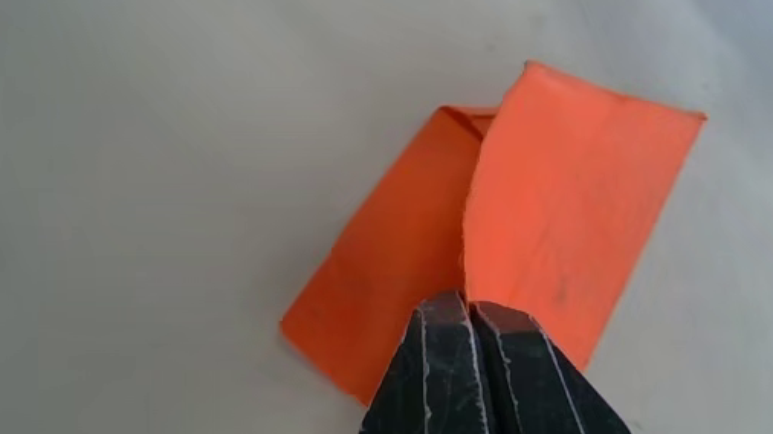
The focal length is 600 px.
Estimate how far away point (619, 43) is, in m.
0.195
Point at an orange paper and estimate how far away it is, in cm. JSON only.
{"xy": [573, 178], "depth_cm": 14.6}
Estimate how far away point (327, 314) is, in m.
0.122
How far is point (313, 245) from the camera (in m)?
0.128
